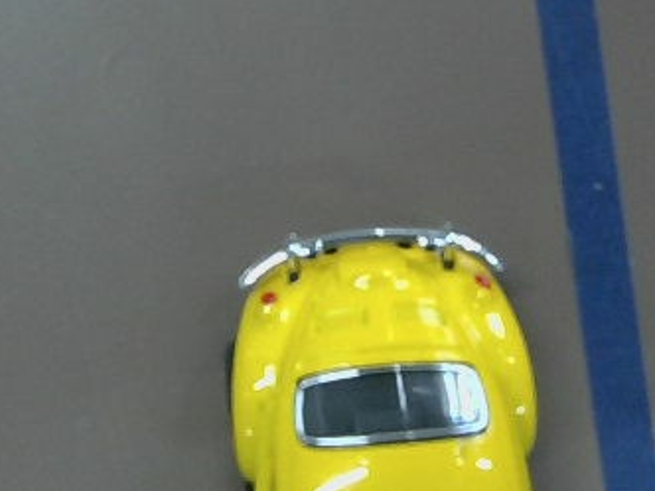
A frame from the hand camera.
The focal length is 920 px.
Q1. distance from the surface at 178,166 to the surface at 48,213 in m? A rough figure will do.
A1. Approximately 0.02 m.

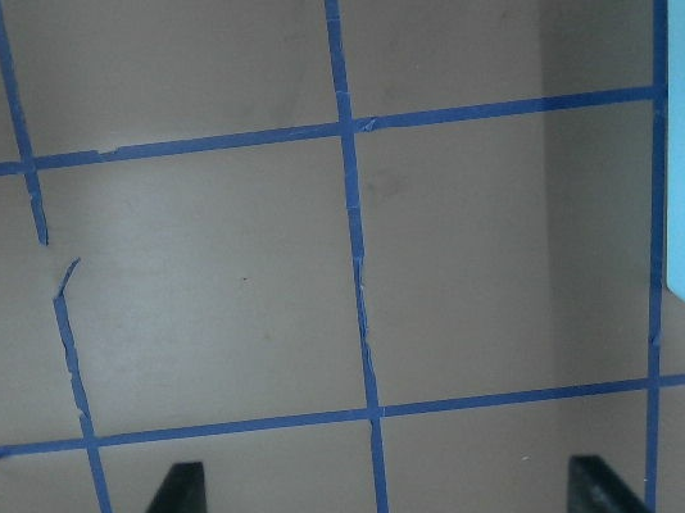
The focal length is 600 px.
Q2. distance from the surface at 313,75 to the surface at 607,428 in m? A rough figure will do.
A2. Approximately 0.39 m.

